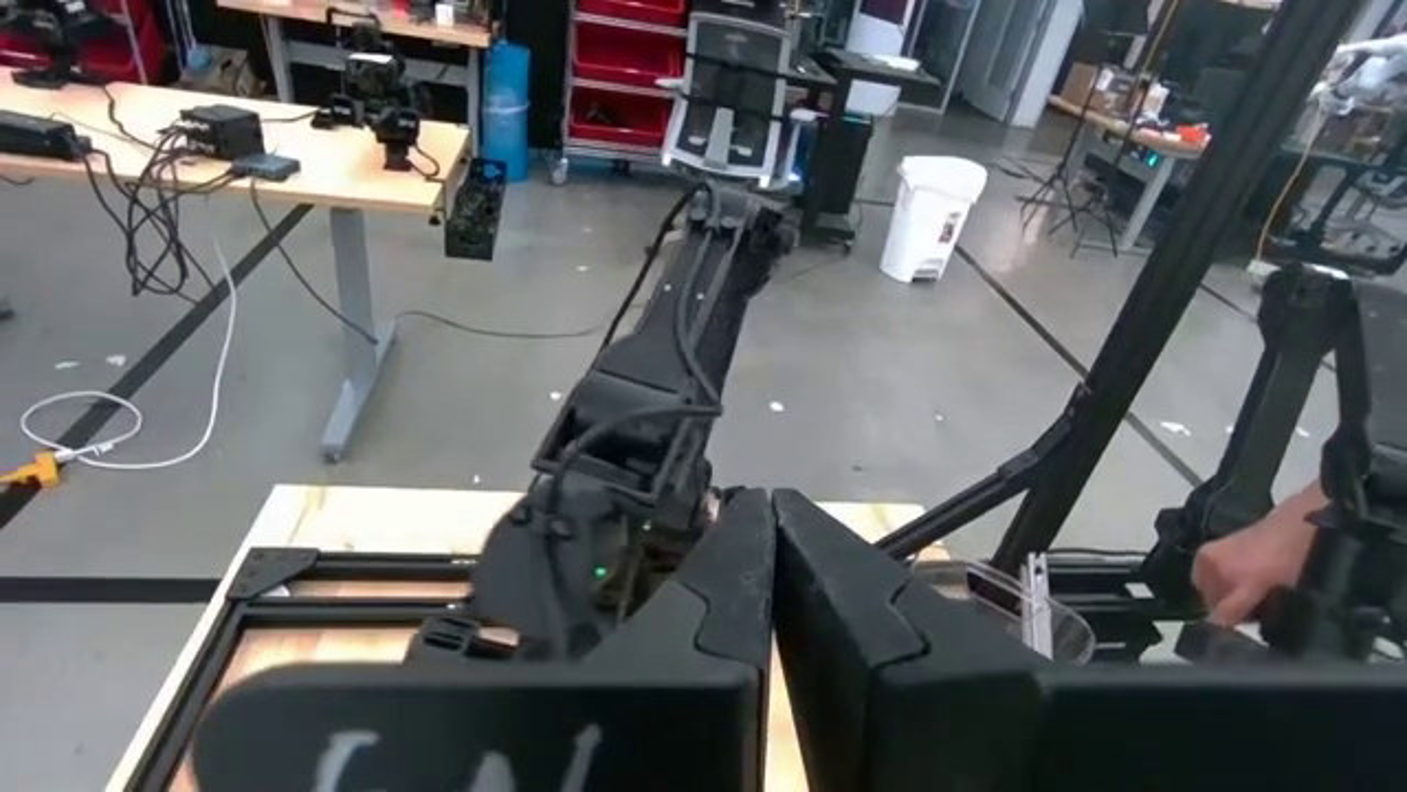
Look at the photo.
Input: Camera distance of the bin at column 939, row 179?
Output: 360 centimeters, roughly.
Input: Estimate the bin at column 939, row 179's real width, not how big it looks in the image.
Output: Around 35 centimeters, I'd say.
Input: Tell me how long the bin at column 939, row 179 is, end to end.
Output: 63 centimeters.
